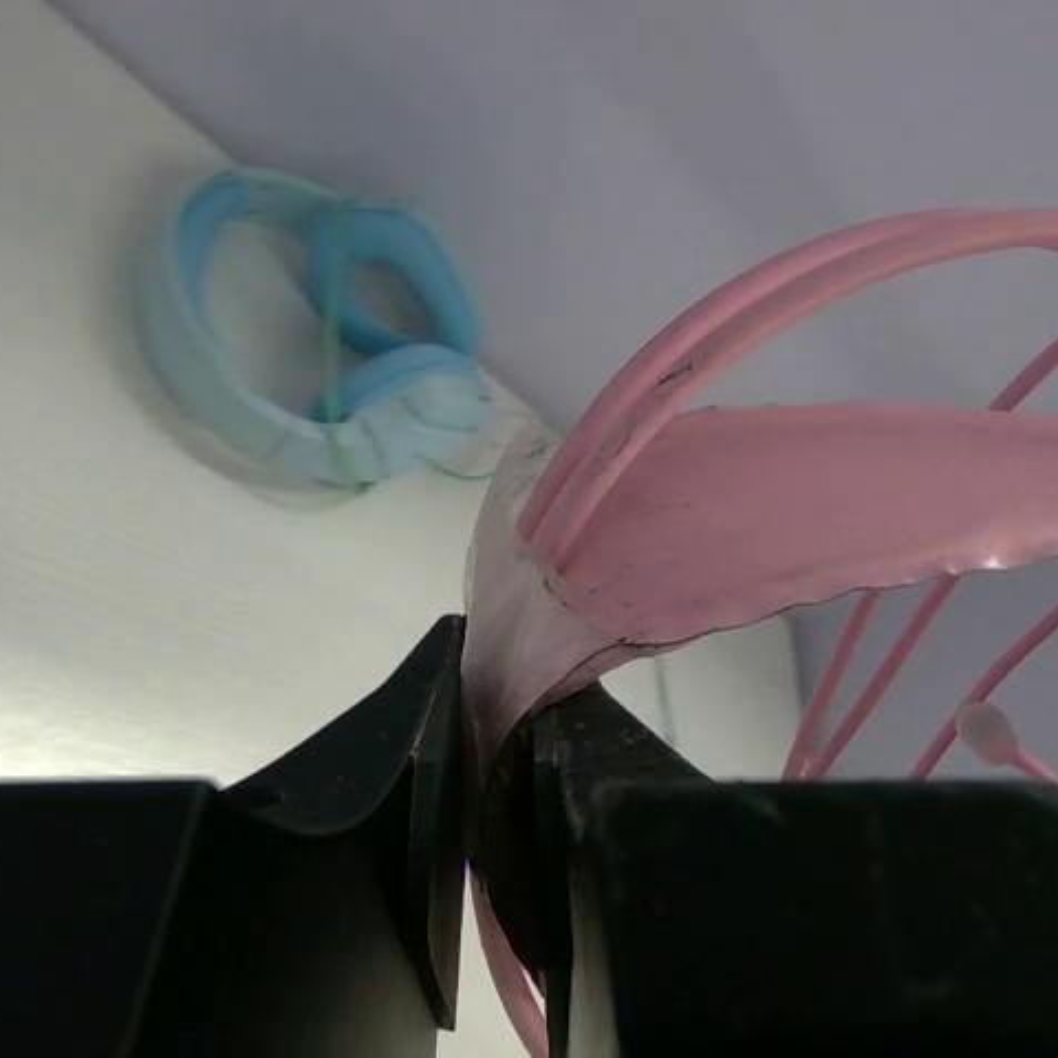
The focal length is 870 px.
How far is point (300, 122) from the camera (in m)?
0.51
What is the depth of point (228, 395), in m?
0.42
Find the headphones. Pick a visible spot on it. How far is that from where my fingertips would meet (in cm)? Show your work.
Where the fingertips would meet: pixel (503, 635), depth ~ 14.9 cm
Headphones: pixel (411, 406), depth ~ 45.8 cm
Ahead = object depth - fingertip depth = 45.8 - 14.9 = 30.9 cm
Right of the fingertips ~ -6.1 cm
Down from the fingertips ~ -8.8 cm
Distance = sqrt(ahead**2 + right**2 + down**2) = sqrt(30.9**2 + (-6.1)**2 + (-8.8)**2) = 32.7 cm
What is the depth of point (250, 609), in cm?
43.6
